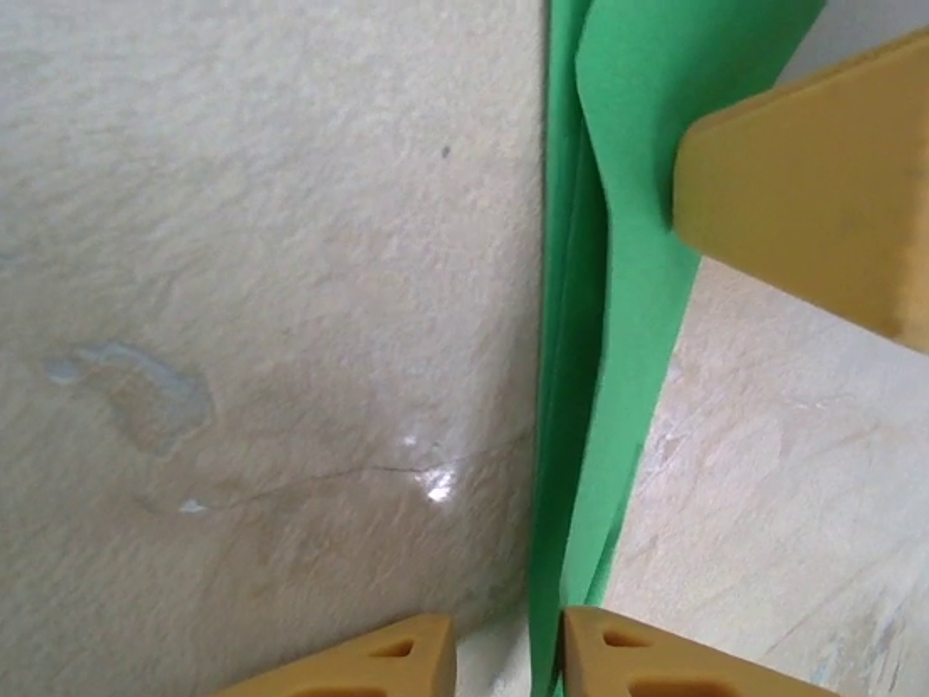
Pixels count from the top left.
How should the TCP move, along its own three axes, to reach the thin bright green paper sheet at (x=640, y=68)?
right: 1.9 centimeters, then up: 7.4 centimeters, then forward: 3.5 centimeters
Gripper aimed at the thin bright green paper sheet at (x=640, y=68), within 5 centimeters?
no
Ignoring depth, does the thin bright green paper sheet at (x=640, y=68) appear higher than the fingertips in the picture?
yes
